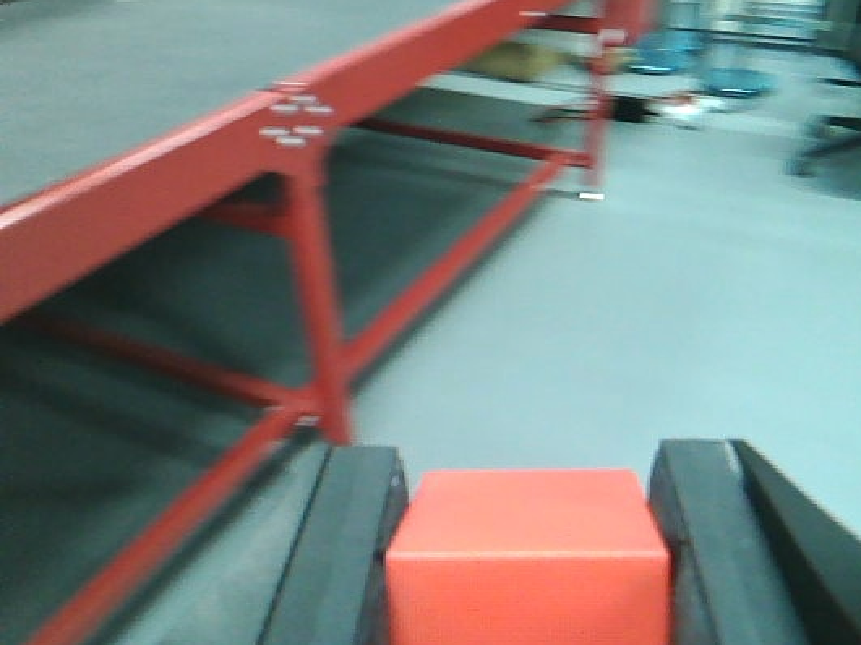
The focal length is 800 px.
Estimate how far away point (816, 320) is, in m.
1.924
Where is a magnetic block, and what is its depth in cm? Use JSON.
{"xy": [527, 576], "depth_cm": 9.6}
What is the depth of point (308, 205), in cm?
121.3
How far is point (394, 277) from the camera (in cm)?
213.3
